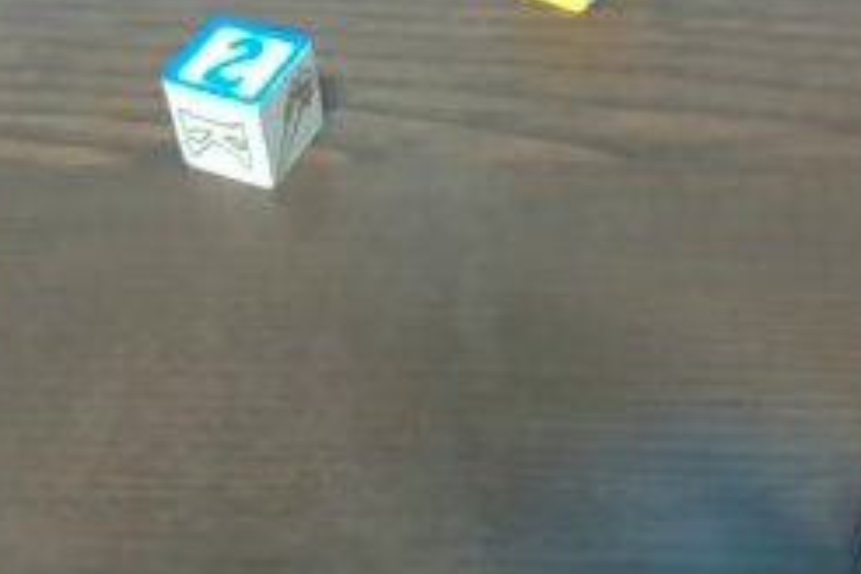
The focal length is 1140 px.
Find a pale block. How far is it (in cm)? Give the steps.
Pixel: (246, 68)
Opposite edges: (166, 87), (324, 117)
Size in pixels = √((324 - 166)² + (117 - 87)²) = 161 px
Real size ≈ 4.4 cm
Depth = focal length × real size / size in pixels = 1140 × 4.4 / 161 = 31.2 cm
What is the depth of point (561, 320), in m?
0.277
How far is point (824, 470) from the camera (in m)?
0.250
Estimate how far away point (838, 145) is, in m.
0.320
